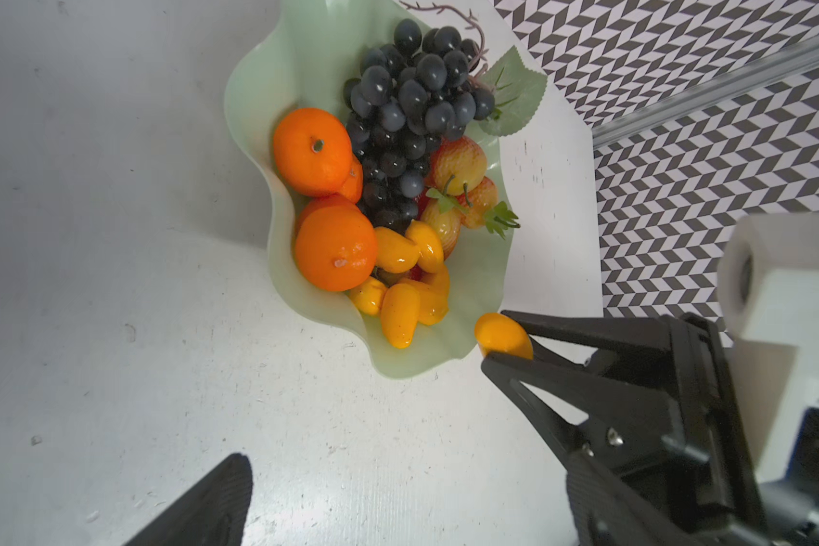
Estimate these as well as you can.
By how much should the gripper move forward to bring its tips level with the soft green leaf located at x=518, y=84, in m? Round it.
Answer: 0.20m
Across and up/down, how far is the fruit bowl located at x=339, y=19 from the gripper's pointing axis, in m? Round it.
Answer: left 0.03m / up 0.13m
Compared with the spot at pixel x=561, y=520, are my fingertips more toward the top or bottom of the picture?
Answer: top
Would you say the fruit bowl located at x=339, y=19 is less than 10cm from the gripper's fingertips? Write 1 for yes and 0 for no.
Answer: 0
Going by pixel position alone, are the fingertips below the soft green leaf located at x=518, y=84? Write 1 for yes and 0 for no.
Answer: 1
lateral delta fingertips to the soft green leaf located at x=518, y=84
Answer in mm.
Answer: right 91mm
